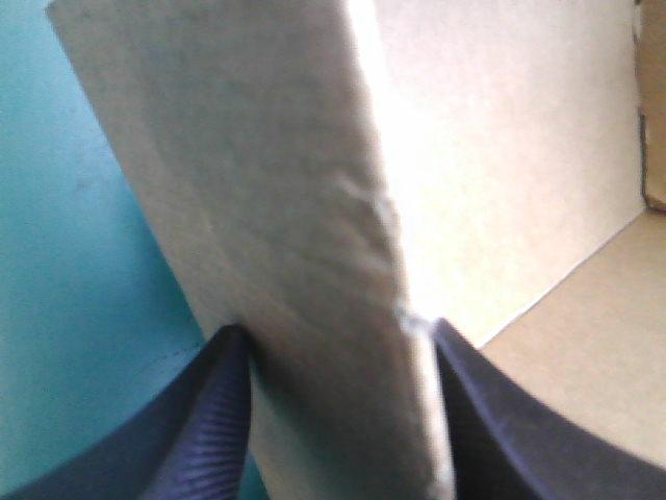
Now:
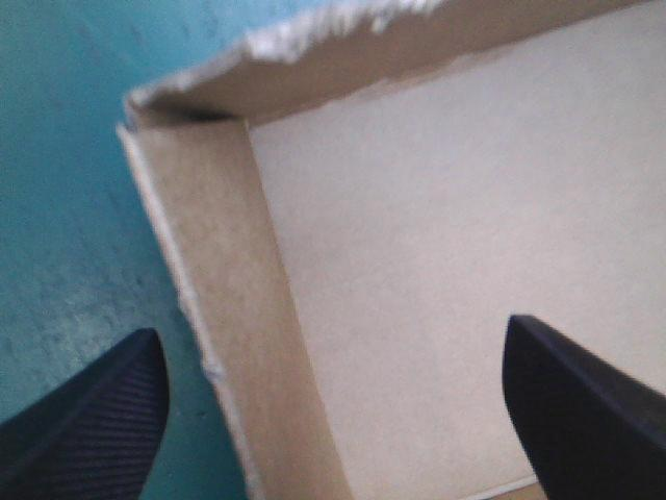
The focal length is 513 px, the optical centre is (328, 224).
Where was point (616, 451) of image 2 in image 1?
on the gripper
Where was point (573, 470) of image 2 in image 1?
on the gripper
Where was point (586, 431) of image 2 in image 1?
on the gripper
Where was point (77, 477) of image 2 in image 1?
on the gripper
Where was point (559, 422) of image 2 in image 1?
on the gripper
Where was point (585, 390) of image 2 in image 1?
on the gripper
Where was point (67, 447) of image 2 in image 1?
on the gripper
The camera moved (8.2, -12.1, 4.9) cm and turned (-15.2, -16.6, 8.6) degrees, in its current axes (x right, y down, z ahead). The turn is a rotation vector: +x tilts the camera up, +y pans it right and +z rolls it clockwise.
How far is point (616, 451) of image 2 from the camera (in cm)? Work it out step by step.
In image 1: it moves with the camera, so can't triangulate
Estimated depth ~ 7.7 cm
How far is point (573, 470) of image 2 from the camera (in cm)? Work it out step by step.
In image 1: it moves with the camera, so can't triangulate
Estimated depth ~ 9.1 cm
